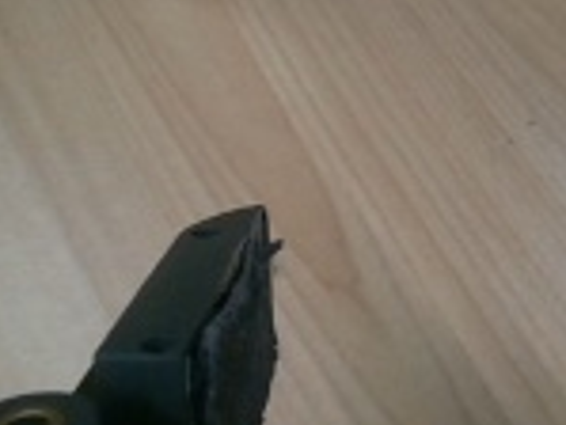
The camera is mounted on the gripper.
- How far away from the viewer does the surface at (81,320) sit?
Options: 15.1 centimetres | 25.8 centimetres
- 15.1 centimetres
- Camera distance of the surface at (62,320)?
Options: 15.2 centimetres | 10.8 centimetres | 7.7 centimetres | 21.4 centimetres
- 15.2 centimetres
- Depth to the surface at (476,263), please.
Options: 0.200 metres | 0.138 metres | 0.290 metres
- 0.138 metres
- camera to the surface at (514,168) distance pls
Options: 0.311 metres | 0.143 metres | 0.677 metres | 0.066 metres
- 0.143 metres
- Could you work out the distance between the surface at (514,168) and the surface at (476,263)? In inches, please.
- 0.8 inches
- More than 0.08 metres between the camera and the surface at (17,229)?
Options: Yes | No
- Yes
